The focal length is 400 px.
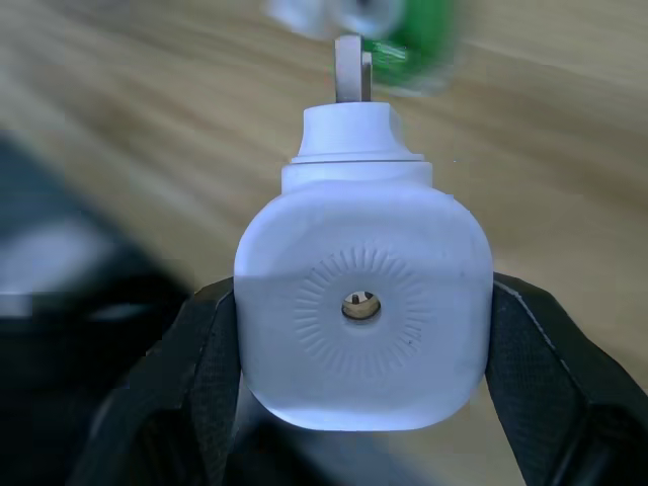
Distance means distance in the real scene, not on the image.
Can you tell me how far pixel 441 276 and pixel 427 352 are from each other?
0.68 inches

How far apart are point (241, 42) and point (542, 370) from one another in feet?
0.91

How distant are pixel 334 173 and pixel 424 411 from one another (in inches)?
2.22

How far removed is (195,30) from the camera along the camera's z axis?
289 millimetres

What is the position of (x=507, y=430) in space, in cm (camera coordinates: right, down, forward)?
(3.8, 3.8, 8.2)

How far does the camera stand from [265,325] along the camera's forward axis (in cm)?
8.5

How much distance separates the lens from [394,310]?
3.33 inches

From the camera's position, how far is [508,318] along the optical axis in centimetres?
7.9

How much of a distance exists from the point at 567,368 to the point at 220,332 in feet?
0.20

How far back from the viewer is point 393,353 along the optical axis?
0.09m

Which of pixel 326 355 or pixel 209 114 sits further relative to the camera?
pixel 209 114

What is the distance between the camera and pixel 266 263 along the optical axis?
82 millimetres

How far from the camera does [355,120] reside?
0.09 m

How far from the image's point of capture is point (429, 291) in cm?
8.2

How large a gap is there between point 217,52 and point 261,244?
0.25 metres

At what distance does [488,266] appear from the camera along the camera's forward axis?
83 mm

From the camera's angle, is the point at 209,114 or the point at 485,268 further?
the point at 209,114

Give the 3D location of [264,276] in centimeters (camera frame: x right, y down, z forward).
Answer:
(-1.3, 0.6, 8.3)

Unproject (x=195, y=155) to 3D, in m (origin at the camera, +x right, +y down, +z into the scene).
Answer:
(-0.095, -0.068, 0.288)

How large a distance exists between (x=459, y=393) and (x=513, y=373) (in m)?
0.01
